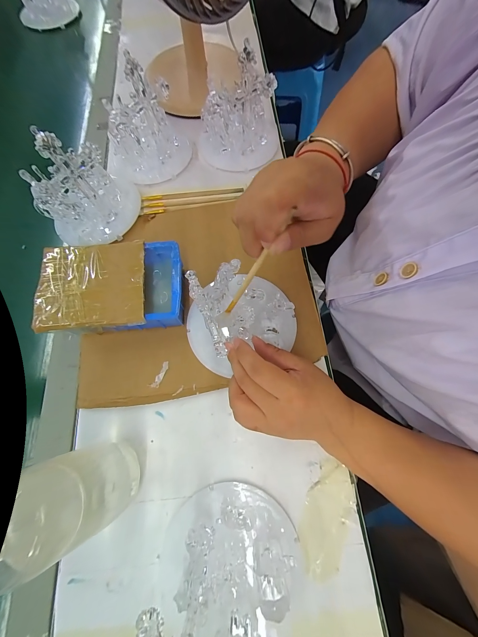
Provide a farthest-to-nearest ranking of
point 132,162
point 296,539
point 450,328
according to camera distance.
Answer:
point 132,162, point 296,539, point 450,328

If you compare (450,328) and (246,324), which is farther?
(246,324)

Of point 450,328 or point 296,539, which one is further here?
point 296,539

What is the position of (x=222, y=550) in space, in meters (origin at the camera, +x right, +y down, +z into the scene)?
(-0.015, 0.212, 0.219)

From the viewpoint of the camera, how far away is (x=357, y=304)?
240 mm

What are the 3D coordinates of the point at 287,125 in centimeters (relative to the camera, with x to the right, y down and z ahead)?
(28.8, -114.7, 141.9)

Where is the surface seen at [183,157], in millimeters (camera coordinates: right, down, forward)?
(-92, -268, 398)

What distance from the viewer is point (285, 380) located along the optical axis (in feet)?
0.644

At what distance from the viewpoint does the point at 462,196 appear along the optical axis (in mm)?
162

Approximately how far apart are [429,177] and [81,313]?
331 mm

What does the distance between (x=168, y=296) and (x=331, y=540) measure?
0.304m

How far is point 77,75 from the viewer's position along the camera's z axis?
0.657m

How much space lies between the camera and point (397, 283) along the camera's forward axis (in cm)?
20.0

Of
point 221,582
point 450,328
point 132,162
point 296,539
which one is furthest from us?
point 132,162

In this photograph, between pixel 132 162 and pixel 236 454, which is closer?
pixel 236 454

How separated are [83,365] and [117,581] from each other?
21.6cm

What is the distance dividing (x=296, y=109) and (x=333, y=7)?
0.620 m

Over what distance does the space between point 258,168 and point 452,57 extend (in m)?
0.244

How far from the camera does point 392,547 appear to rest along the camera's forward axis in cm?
59.2

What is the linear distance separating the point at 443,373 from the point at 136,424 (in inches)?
11.40

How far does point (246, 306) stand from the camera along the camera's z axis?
29.1cm

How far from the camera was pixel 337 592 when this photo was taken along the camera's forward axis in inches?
8.57

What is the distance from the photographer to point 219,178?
378 millimetres
